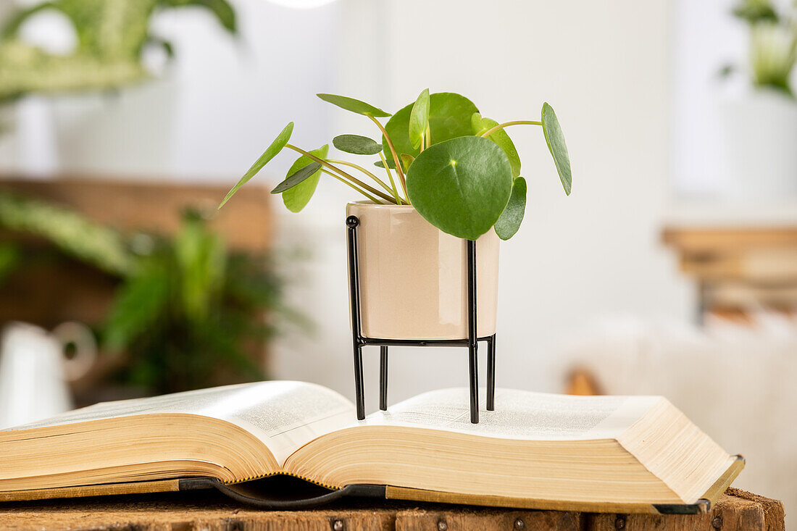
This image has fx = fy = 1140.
Give the 3D distance separating the potted plant seen at (422, 208) and the black metal plant stand seen at (392, 342). Measure in inches. Number only.
3.4

The potted plant seen at (422, 208): how wide, in inches? Number only.
7.3

How much jaw opening does the black metal plant stand require, in inches? Number only.
3.8

